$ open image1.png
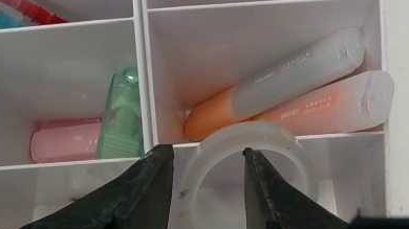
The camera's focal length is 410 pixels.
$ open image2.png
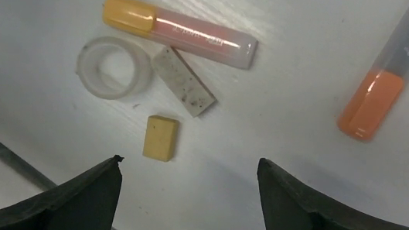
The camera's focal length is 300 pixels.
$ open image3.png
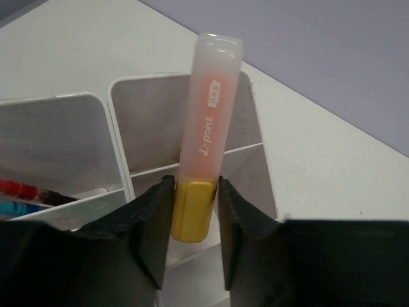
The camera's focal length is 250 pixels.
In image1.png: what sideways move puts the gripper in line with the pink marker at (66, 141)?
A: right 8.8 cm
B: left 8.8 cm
B
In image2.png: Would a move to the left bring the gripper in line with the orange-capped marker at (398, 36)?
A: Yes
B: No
B
